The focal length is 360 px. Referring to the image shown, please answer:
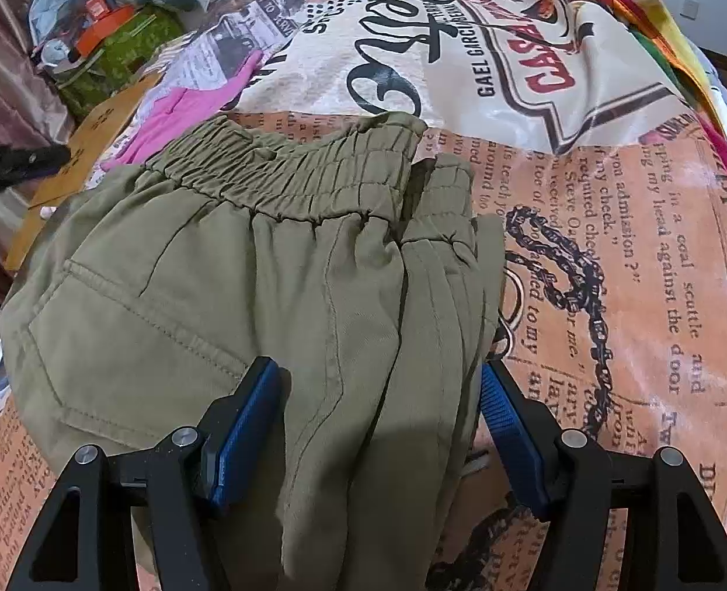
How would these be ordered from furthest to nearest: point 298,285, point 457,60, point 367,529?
point 457,60, point 298,285, point 367,529

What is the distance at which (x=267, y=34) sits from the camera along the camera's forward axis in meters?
0.454

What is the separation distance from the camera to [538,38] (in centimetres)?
21.7

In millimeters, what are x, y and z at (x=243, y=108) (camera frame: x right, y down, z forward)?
(-94, -143, 241)

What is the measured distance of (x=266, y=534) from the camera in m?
0.084

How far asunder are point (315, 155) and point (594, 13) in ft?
0.813

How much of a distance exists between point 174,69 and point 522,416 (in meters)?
0.695

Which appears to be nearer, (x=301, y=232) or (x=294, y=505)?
(x=294, y=505)

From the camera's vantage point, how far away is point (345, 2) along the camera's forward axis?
1.337 feet

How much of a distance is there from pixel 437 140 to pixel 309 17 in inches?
16.47

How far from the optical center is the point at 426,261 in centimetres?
13.5

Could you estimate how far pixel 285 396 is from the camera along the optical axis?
0.112 m

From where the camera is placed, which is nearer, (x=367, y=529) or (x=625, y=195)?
(x=367, y=529)

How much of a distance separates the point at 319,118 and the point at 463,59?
0.114m

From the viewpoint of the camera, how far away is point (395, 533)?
86 mm

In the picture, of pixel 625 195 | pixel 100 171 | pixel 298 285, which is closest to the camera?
pixel 298 285

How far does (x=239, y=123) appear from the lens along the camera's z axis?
0.815ft

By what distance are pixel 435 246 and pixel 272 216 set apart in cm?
7.3

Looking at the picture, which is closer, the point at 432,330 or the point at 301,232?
the point at 432,330

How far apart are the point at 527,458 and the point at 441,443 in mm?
31

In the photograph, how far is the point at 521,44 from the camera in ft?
0.707

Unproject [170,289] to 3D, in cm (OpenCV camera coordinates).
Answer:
(-8.2, -0.2, 13.8)

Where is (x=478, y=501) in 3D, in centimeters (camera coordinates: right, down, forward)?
(3.5, 6.5, 9.5)
